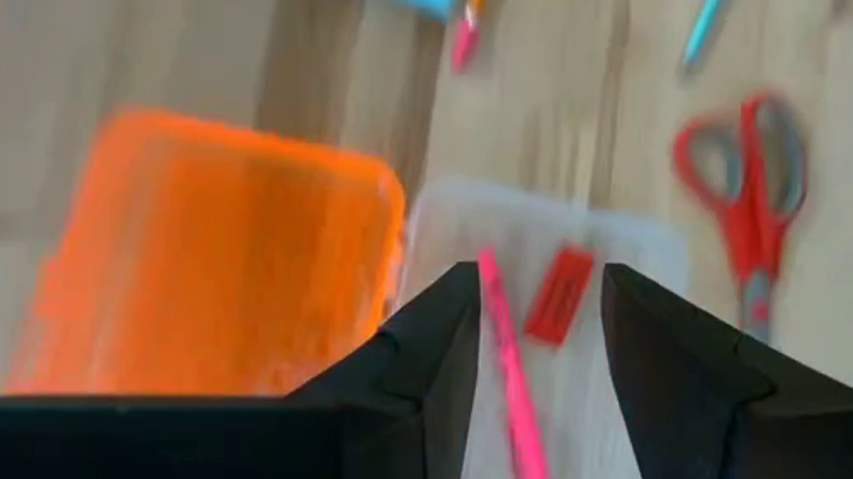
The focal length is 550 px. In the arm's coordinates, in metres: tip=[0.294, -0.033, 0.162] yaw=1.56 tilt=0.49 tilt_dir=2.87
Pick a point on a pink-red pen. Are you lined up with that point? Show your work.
Pink-red pen: at (508, 377)
Going straight down, the gripper lands at: (474, 274)
Error right in the image ≈ 0.018 m
Error up in the image ≈ -0.054 m
Image right, in the arm's axes = (cos(yaw), sin(yaw)) = (cos(1.56), sin(1.56)) = (0.011, 1.000)
Image up, in the arm's axes = (-sin(yaw), cos(yaw)) = (-1.000, 0.011)
Move = error right · image right + error up · image up = 0.018 · (0.011, 1.000) + (-0.054) · (-1.000, 0.011) = (0.054, 0.017) m
New position = tip + move = (0.294, -0.033) + (0.054, 0.017) = (0.348, -0.016) m
Length of the move = √(0.054² + 0.017²) = 0.057 m
Lined up (within 0.02 m)? 0.057 ≥ 0.02, so no
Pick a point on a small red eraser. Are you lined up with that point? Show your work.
Small red eraser: at (556, 294)
Going straight down, the gripper lands at: (474, 274)
Error right in the image ≈ 0.040 m
Error up in the image ≈ -0.011 m
Image right, in the arm's axes = (cos(yaw), sin(yaw)) = (cos(1.56), sin(1.56)) = (0.011, 1.000)
Image up, in the arm's axes = (-sin(yaw), cos(yaw)) = (-1.000, 0.011)
Move = error right · image right + error up · image up = 0.040 · (0.011, 1.000) + (-0.011) · (-1.000, 0.011) = (0.011, 0.040) m
New position = tip + move = (0.294, -0.033) + (0.011, 0.040) = (0.305, 0.007) m
Length of the move = √(0.011² + 0.040²) = 0.041 m
Lined up (within 0.02 m)? 0.041 ≥ 0.02, so no
